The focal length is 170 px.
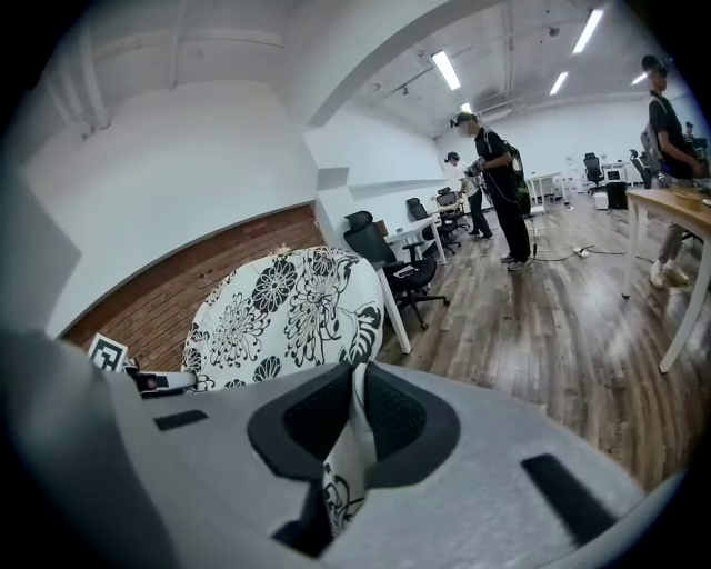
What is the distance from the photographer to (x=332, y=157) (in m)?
1.350

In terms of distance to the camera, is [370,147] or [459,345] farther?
[370,147]

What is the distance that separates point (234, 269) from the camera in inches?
43.69

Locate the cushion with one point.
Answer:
(282, 316)

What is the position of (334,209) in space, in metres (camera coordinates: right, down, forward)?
(-0.207, -0.676, 1.514)

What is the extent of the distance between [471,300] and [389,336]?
83.7 cm

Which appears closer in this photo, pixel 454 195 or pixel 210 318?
pixel 210 318

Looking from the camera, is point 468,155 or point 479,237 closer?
point 479,237

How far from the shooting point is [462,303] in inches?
54.86

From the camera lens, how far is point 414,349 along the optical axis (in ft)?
3.891

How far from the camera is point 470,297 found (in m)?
1.420

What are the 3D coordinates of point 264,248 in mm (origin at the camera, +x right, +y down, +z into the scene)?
(-758, -267, 1272)

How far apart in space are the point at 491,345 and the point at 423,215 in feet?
8.006

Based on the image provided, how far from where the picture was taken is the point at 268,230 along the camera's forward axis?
1294 millimetres

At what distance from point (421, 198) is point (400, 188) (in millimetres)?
736

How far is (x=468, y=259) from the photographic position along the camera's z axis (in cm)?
211.1

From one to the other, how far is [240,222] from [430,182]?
4.022 metres

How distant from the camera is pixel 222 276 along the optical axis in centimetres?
104.7
